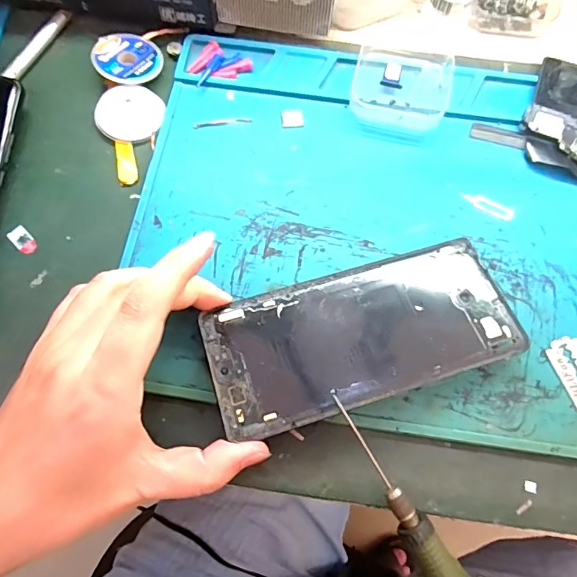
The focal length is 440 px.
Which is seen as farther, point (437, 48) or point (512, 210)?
point (437, 48)

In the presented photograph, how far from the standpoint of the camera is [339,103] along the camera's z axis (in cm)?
29.6

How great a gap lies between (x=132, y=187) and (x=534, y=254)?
0.253 meters

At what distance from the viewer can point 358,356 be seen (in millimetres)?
228

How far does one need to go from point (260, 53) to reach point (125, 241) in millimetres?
164

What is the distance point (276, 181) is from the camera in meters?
0.281

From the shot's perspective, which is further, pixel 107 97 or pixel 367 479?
pixel 107 97

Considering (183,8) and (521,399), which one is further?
(183,8)

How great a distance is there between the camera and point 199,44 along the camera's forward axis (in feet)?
1.019

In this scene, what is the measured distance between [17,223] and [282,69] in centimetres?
20.1

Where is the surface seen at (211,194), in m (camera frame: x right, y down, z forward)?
(-0.049, -0.059, 0.277)

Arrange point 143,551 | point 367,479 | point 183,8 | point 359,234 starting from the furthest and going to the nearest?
point 143,551 → point 183,8 → point 359,234 → point 367,479

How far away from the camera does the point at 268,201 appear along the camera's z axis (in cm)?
27.6

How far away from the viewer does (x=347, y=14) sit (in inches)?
12.86

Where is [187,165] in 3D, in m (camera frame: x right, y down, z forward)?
(-0.065, -0.079, 0.283)

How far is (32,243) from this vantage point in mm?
268

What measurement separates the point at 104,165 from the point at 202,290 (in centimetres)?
12.2

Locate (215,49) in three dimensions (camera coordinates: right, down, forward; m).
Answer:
(-0.051, -0.167, 0.306)

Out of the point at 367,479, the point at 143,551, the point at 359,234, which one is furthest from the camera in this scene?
the point at 143,551

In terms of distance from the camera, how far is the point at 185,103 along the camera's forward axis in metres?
0.297

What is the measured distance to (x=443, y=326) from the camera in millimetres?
236

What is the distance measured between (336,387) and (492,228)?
14.2cm

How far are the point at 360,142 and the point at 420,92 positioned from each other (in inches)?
2.21
